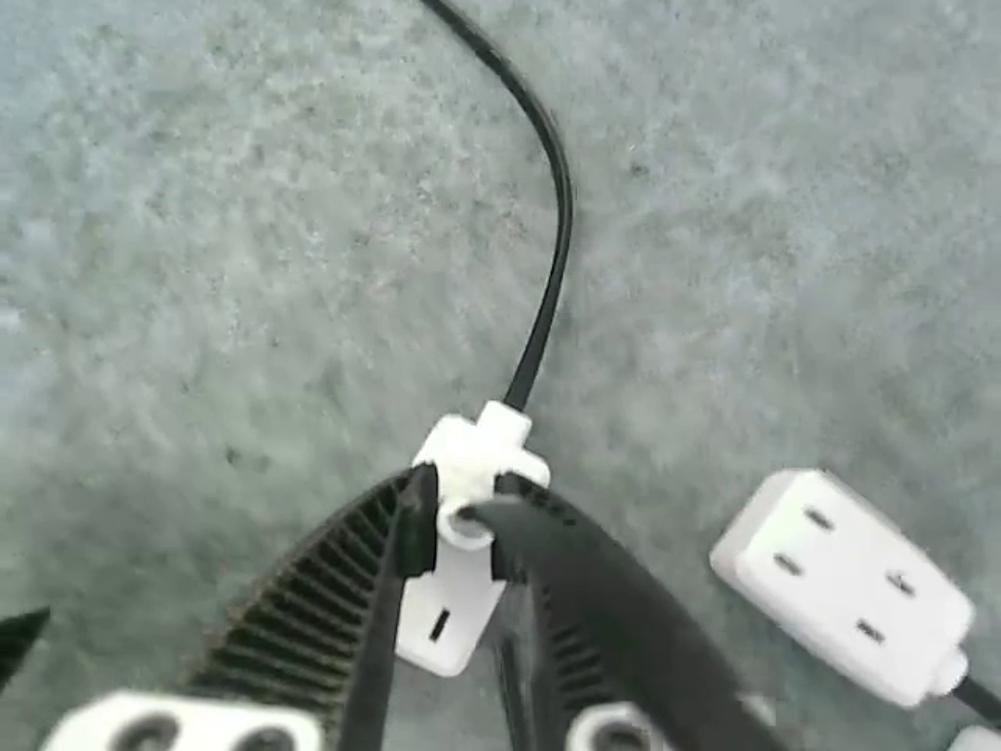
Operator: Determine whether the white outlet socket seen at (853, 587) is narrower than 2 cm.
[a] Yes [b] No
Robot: b
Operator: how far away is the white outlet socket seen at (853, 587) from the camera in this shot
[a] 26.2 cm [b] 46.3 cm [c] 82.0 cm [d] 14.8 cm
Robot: d
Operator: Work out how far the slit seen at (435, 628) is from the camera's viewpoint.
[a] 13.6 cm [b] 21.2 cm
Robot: a
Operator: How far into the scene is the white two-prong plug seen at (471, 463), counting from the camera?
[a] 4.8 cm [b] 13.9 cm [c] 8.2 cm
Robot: b
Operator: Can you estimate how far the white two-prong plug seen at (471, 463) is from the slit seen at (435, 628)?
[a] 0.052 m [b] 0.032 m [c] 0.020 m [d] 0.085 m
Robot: b
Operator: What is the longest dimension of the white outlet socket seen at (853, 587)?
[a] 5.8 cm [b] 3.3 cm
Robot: a
